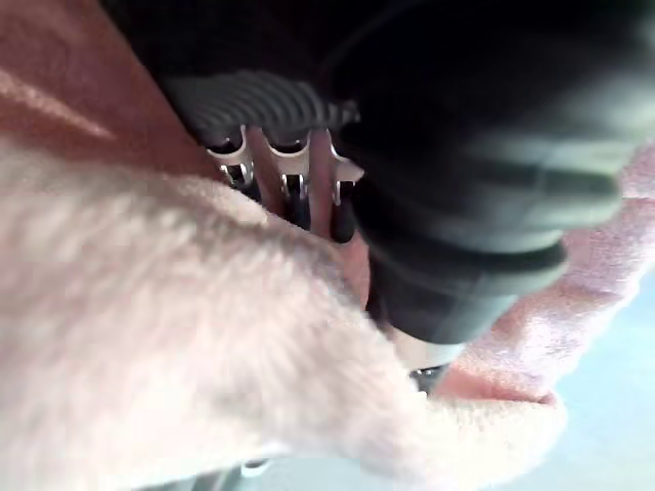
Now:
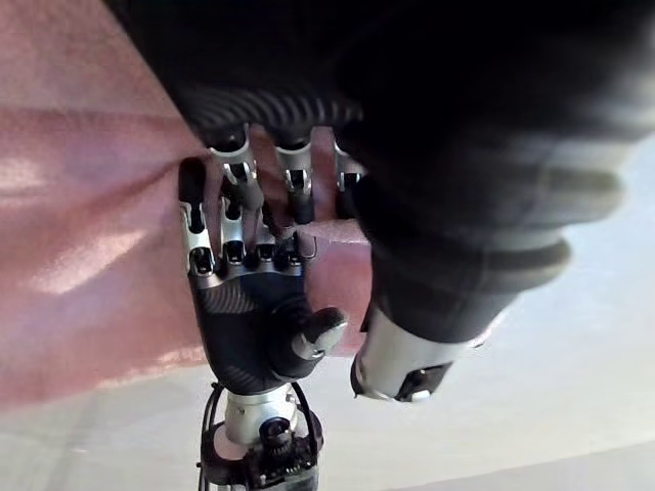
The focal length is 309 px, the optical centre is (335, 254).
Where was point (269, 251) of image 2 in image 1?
moved
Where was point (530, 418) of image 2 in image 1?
out of view
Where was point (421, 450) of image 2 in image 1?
out of view
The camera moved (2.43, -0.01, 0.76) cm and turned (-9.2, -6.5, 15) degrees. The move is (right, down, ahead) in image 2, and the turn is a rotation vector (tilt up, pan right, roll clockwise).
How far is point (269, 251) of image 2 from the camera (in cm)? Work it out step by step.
Match in image 1: it moved, so can't triangulate
Depth by eye ≈ 20.8 cm
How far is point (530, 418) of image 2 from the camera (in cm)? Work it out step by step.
Match in image 1: out of view, so can't triangulate
Depth by eye ≈ 55.2 cm
